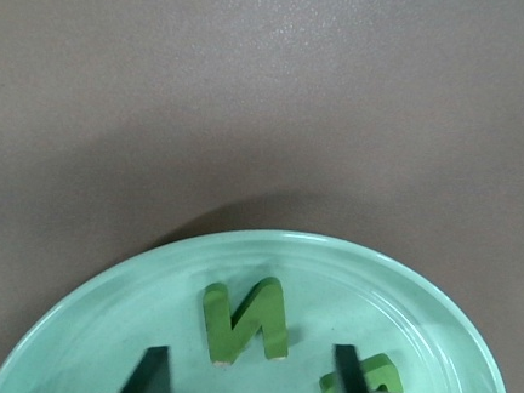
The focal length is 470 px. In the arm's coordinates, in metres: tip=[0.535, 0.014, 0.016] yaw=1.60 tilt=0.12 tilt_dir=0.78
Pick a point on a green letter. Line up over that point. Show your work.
Green letter: at (261, 312)
Where the gripper would land: (249, 347)
Gap right in the picture ~ 0.004 m
Gap up in the picture ~ 0.014 m
Picture right, in the arm's axes = (cos(yaw), sin(yaw)) = (cos(1.60), sin(1.60)) = (-0.029, 1.000)
Picture up, in the arm's axes = (-sin(yaw), cos(yaw)) = (-1.000, -0.029)
Move = gap right * picture right + gap up * picture up = 0.004 * (-0.029, 1.000) + 0.014 * (-1.000, -0.029) = (-0.014, 0.004) m
New position = tip + move = (0.535, 0.014) + (-0.014, 0.004) = (0.521, 0.018) m
Distance to move = sqrt((-0.014)**2 + 0.004**2) = 0.015 m
Lined up to begin with (within 0.02 m)? 0.015 < 0.02, so yes
